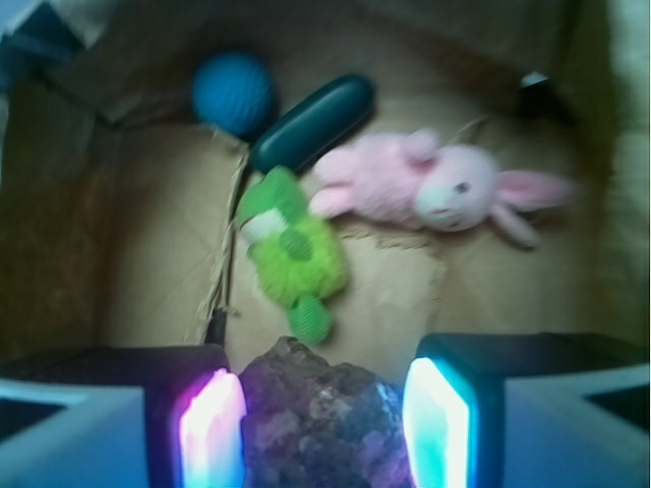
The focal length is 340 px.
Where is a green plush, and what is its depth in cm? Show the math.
Position in the image: (295, 248)
Edges: (259, 281), (332, 231)
Size in the image = √((332 − 259)² + (281 − 231)²) = 88 px
True size ≈ 3.9 cm
Distance from the camera = focal length × true size ÷ size in the image = 340 × 3.9 ÷ 88 = 15.1 cm
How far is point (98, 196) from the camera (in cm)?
19.7
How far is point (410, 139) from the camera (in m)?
0.135
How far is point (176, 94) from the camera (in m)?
0.188
